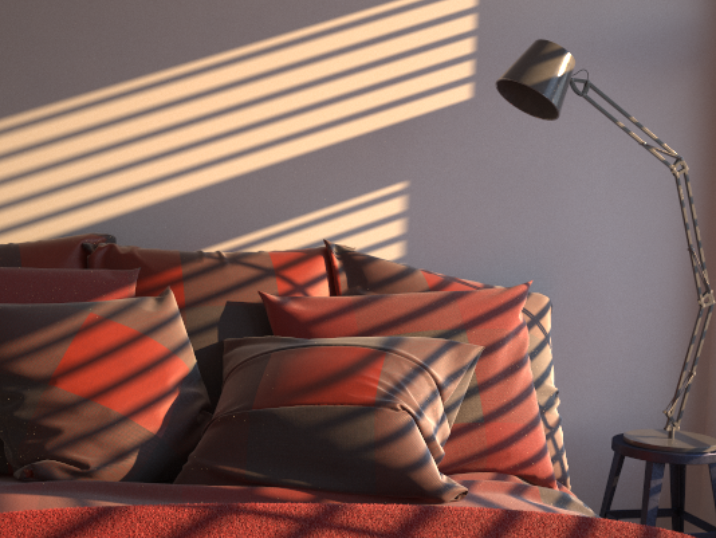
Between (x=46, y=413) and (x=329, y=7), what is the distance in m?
1.58

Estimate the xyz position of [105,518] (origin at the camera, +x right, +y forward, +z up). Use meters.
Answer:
(-0.40, 1.92, -0.40)

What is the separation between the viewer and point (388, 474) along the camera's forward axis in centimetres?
252

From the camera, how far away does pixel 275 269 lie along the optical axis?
10.9 feet

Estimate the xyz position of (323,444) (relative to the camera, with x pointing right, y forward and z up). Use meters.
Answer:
(-0.07, 2.55, -0.38)

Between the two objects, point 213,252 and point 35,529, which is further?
point 213,252

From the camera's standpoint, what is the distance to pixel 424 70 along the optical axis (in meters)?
3.66

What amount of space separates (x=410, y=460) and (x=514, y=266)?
4.46 ft

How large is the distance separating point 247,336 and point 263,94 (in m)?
0.81

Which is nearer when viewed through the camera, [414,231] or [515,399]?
[515,399]

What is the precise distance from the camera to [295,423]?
2.58 m

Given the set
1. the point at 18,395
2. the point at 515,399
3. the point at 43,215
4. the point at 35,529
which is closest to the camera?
the point at 35,529

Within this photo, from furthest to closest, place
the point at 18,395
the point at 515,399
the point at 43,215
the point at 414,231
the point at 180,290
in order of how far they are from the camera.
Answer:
the point at 414,231
the point at 43,215
the point at 180,290
the point at 515,399
the point at 18,395

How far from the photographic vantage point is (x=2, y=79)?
11.2ft

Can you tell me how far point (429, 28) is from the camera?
3652 millimetres

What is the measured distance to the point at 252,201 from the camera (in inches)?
141

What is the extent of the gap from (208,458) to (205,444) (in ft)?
0.15

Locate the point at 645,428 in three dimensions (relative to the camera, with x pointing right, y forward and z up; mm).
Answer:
(955, 3893, -530)

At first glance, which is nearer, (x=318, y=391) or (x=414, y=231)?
(x=318, y=391)

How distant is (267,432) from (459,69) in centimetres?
155

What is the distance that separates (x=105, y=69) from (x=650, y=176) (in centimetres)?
174

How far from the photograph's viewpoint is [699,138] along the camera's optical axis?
12.7 feet

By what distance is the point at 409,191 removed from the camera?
12.0ft
